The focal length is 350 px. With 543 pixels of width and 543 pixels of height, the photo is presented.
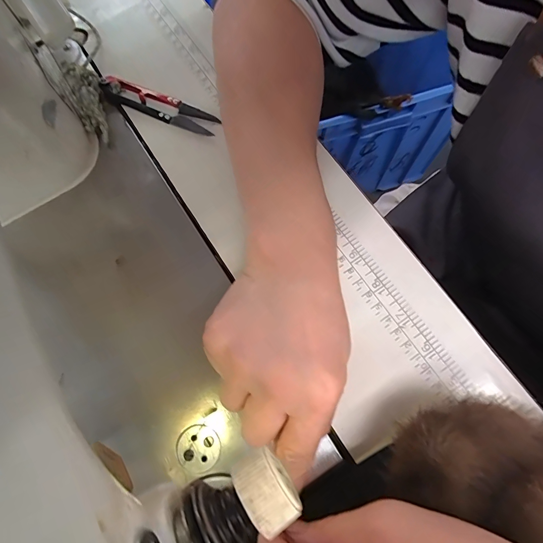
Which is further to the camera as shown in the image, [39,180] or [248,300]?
[39,180]

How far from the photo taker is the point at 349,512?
17.0 cm

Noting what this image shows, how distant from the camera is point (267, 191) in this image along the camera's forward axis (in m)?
0.22

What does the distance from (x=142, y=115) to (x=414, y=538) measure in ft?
1.10

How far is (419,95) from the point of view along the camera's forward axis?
0.70m

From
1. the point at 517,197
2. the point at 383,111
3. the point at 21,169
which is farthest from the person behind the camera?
the point at 383,111

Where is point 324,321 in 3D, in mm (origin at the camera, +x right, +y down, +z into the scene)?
(28, 26, 182)

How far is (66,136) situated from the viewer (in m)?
0.26

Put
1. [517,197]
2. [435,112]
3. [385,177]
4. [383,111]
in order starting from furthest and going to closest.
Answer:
1. [385,177]
2. [435,112]
3. [383,111]
4. [517,197]

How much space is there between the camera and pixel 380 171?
965mm

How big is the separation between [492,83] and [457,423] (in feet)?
0.63

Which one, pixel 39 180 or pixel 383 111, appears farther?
pixel 383 111

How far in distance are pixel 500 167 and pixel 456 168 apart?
40mm

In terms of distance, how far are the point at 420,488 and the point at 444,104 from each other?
83.2 cm

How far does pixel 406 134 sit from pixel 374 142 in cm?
8.8

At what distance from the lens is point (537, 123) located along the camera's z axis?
19.0 cm

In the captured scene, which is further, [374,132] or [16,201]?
[374,132]

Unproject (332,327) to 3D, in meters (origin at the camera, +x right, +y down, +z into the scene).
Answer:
(0.032, 0.030, 0.182)

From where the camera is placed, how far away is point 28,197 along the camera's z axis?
26.2cm

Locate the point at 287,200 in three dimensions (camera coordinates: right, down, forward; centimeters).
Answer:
(1.0, -4.4, 21.3)

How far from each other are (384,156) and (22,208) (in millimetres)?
831

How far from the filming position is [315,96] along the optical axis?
0.790 feet

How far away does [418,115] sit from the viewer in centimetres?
76.4
